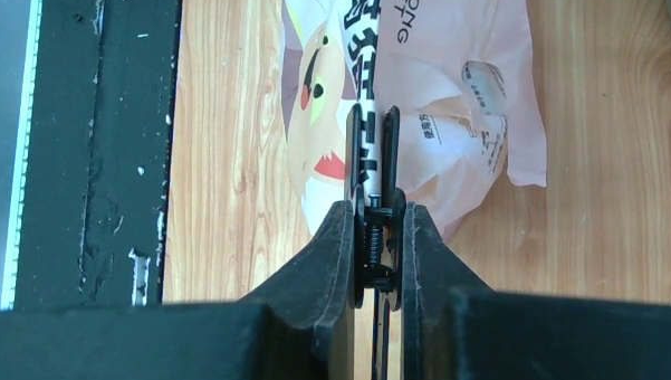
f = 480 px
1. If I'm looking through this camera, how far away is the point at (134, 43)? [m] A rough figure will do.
0.38 m.
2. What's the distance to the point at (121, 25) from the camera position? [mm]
385 mm.
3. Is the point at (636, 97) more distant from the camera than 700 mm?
Nope.
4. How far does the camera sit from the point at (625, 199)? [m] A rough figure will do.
0.30 m.
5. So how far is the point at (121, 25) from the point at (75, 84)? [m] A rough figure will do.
0.06 m.
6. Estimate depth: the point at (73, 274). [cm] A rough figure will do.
38 cm.
